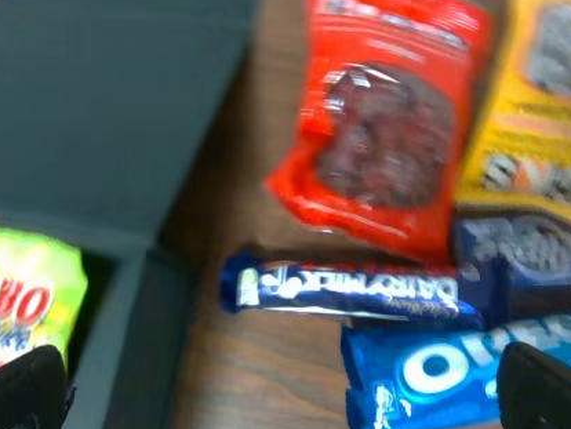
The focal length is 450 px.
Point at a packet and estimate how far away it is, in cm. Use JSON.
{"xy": [363, 180], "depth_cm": 23.8}
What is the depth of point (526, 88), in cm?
24.4
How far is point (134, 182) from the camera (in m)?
0.210
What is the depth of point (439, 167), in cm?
23.8
